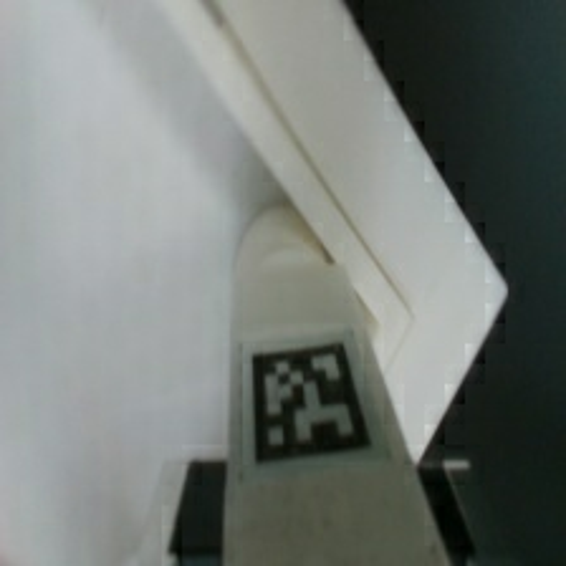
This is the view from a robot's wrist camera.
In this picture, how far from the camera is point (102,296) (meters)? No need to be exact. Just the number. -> 0.13
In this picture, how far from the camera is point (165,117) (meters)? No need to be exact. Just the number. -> 0.12
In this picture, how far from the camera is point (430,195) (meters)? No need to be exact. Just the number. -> 0.11
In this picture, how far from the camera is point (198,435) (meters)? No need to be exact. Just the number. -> 0.14
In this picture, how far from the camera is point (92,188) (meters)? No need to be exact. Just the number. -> 0.12
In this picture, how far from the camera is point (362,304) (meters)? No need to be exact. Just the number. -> 0.11
